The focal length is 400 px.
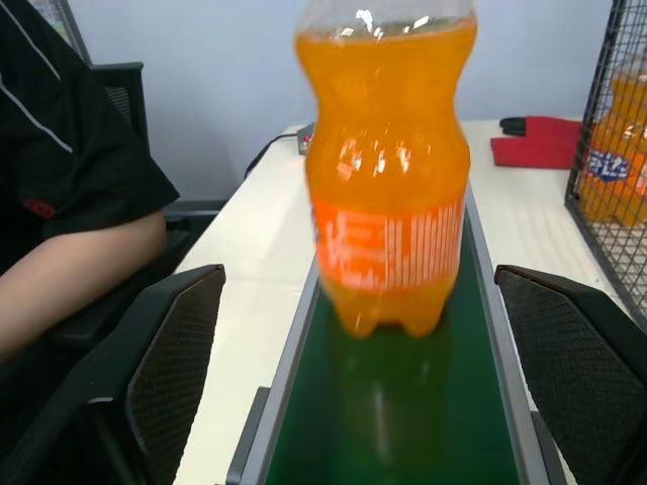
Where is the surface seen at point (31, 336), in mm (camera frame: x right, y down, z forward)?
(-291, 93, 393)

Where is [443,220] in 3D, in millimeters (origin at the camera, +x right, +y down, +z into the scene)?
(43, -8, 144)

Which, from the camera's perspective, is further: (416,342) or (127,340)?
(416,342)

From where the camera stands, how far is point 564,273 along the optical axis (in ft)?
0.997

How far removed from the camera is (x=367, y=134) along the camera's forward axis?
13.4cm

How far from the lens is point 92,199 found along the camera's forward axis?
42.3cm

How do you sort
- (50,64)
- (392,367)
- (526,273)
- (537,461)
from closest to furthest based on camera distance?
(526,273), (537,461), (392,367), (50,64)

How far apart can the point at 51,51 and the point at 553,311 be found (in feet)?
1.669

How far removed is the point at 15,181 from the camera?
40.2 cm

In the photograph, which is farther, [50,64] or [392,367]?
[50,64]

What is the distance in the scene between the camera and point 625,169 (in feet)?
1.017

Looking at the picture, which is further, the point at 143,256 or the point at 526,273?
the point at 143,256

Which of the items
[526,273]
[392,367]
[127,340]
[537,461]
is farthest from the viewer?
[392,367]

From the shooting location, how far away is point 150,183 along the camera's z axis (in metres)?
0.460

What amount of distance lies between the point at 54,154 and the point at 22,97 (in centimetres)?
5.8

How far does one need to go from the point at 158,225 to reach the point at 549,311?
47.4cm

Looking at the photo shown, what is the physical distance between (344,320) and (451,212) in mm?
69

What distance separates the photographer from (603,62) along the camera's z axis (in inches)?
12.08

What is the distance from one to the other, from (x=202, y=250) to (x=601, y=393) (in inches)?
16.05

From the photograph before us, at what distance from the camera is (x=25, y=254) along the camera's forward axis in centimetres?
44.2

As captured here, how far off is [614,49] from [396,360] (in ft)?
1.015

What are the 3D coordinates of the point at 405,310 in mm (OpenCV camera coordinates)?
(34, 27, 165)

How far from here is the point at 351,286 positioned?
0.162m
